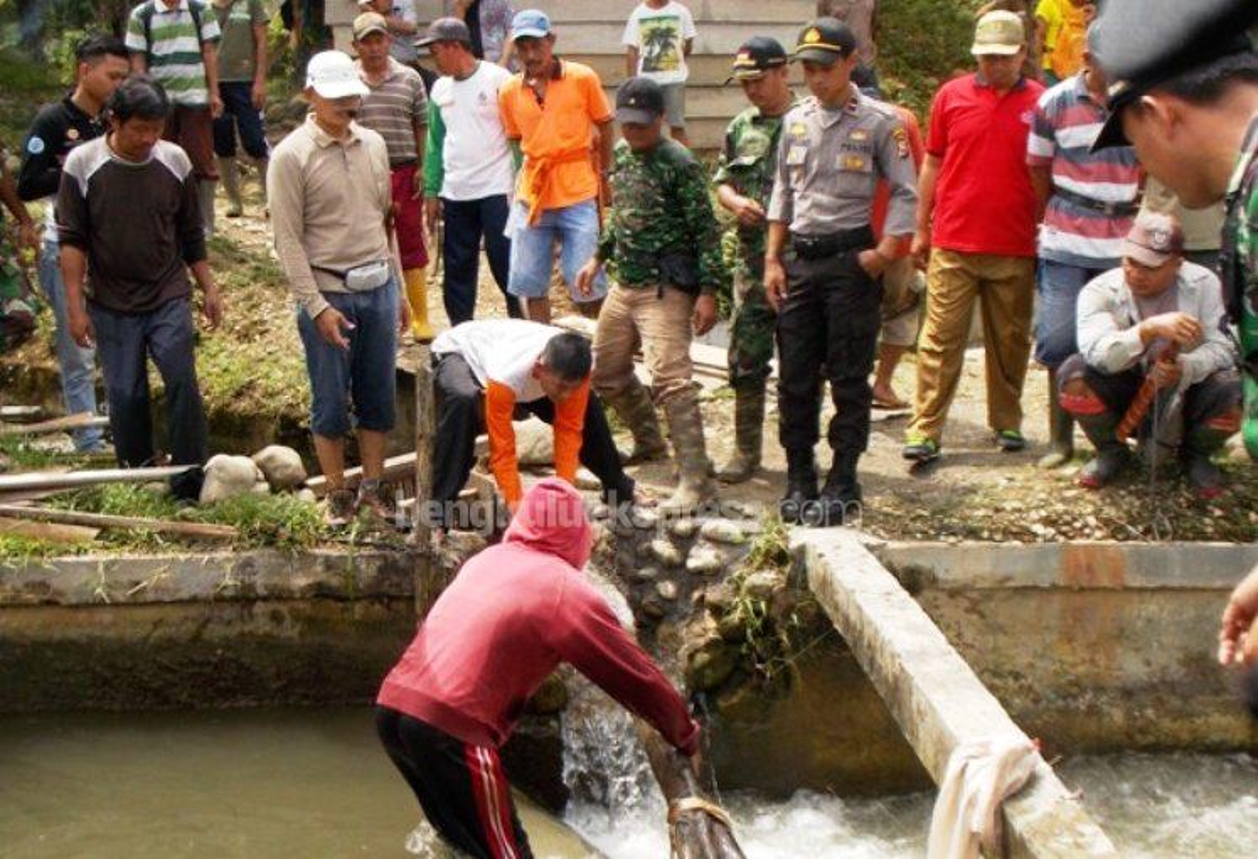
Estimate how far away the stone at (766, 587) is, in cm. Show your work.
Edge pixels: (741, 584), (785, 584)
Actual size ~ 19.1 cm
Apparent size = 785 - 741 = 44 px
Focal length ~ 1700 px
Depth = focal length * actual size / apparent size = 1700 * 19.1 / 44 = 738.0 cm
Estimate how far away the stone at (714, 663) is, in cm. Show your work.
Edge pixels: (685, 667), (735, 667)
Actual size ~ 21.9 cm
Apparent size = 735 - 685 = 50 px
Depth = focal length * actual size / apparent size = 1700 * 21.9 / 50 = 744.6 cm
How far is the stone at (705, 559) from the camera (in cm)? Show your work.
Edge pixels: (685, 559), (725, 559)
Actual size ~ 17.8 cm
Apparent size = 725 - 685 = 40 px
Depth = focal length * actual size / apparent size = 1700 * 17.8 / 40 = 756.5 cm
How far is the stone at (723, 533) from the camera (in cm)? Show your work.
Edge pixels: (699, 530), (747, 538)
Actual size ~ 21.6 cm
Apparent size = sqrt((747 - 699)**2 + (538 - 530)**2) = 49 px
Depth = focal length * actual size / apparent size = 1700 * 21.6 / 49 = 749.4 cm
